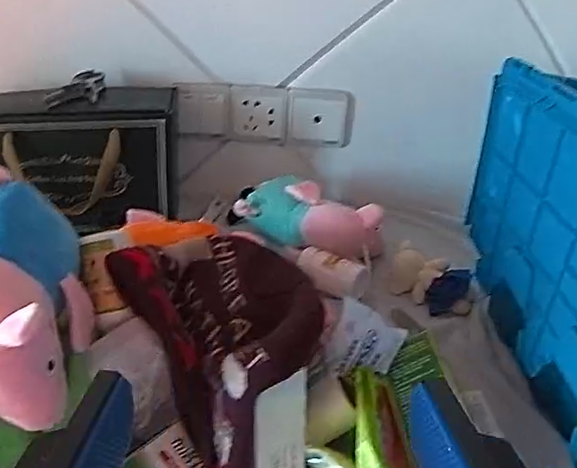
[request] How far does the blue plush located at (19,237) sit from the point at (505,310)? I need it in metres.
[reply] 0.432m
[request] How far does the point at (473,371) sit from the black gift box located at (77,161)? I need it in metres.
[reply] 0.509m
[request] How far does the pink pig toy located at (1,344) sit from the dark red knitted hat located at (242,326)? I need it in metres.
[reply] 0.166m
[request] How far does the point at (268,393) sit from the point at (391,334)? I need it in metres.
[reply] 0.154m
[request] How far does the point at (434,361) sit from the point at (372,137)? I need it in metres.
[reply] 0.425m
